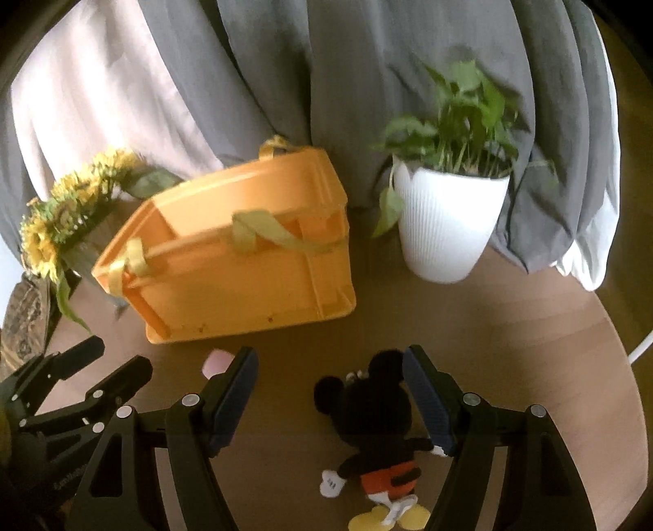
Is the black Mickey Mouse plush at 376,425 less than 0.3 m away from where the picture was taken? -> yep
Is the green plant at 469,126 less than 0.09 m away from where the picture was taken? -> nope
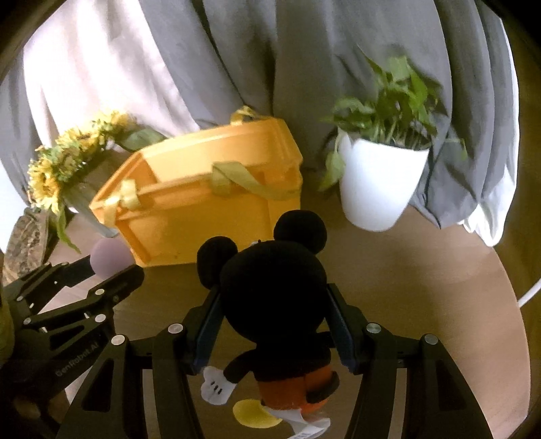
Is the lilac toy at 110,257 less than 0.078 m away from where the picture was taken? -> nope
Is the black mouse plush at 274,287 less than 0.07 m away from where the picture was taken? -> nope
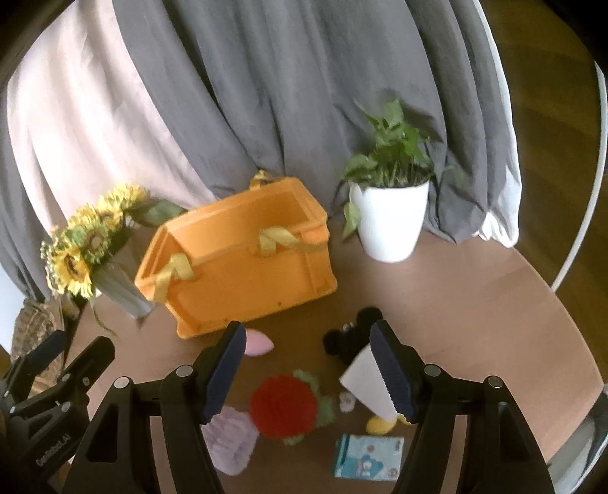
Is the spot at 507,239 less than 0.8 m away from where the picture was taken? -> yep
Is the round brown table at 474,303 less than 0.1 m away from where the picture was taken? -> nope
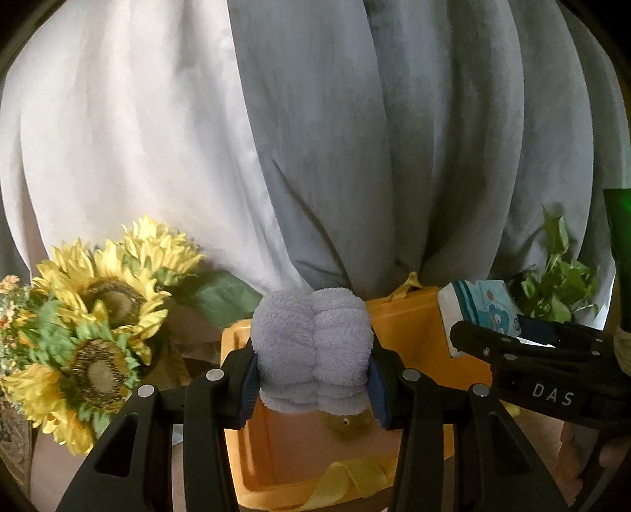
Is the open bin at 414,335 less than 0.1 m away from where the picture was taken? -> nope
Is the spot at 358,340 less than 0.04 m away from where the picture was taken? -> nope
